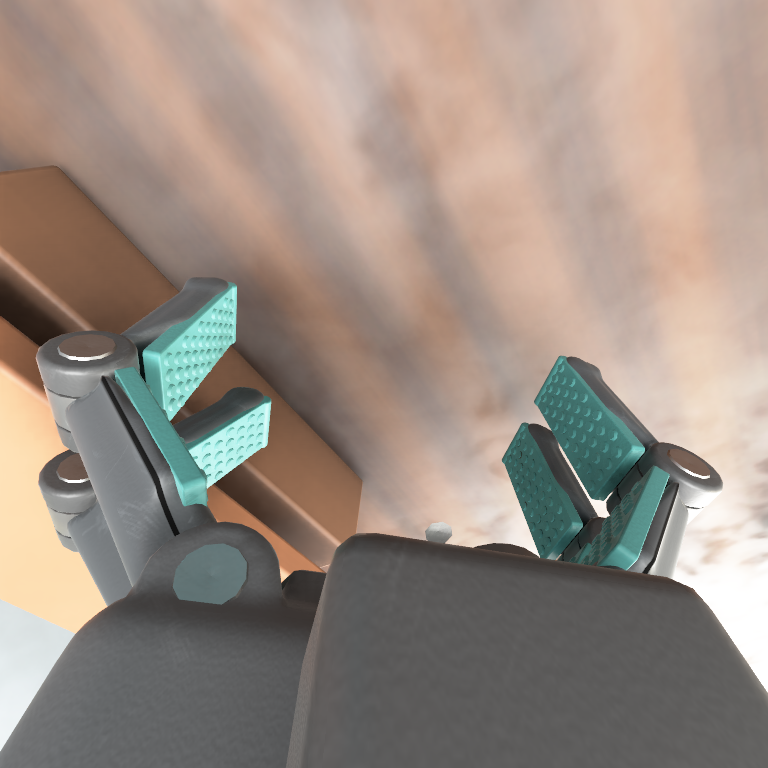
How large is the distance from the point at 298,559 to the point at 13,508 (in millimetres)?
91

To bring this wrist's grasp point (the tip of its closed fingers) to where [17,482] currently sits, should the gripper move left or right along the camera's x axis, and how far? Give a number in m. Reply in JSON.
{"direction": "left", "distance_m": 0.110}

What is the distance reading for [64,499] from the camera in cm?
8.2

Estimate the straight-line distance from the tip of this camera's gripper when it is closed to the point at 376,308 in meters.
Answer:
0.036

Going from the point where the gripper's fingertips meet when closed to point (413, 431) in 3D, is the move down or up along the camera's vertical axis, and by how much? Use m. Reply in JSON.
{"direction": "down", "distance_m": 0.022}

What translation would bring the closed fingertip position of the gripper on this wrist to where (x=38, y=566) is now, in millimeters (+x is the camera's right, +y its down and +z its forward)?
(-128, 65, 5)

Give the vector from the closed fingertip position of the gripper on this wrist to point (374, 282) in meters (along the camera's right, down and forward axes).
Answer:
(-0.005, -0.040, 0.011)

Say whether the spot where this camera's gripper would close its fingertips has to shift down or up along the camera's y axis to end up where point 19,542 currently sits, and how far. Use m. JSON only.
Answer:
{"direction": "down", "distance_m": 0.053}

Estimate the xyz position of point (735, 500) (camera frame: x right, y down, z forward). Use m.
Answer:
(0.185, 0.061, 0.202)

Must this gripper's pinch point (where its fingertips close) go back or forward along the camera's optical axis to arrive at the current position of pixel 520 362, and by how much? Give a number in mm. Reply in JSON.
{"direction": "forward", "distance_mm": 27}

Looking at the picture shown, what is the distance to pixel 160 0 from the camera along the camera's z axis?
0.346 ft

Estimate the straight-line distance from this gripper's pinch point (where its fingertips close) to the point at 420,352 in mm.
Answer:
33

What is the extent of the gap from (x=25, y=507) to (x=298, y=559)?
8.8 cm

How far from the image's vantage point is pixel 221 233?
14.0cm

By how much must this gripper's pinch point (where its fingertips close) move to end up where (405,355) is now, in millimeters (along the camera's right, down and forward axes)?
(8, -13, 28)

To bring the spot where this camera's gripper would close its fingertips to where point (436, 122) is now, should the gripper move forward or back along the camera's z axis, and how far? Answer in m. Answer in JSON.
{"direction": "back", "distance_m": 0.019}

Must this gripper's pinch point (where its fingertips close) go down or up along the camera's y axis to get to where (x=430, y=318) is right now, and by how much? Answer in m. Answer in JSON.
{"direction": "up", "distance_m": 0.027}

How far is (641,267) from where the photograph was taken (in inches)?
5.44

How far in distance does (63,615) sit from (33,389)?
128 mm

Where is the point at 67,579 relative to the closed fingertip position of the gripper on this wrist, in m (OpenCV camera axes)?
(-0.120, 0.072, 0.009)
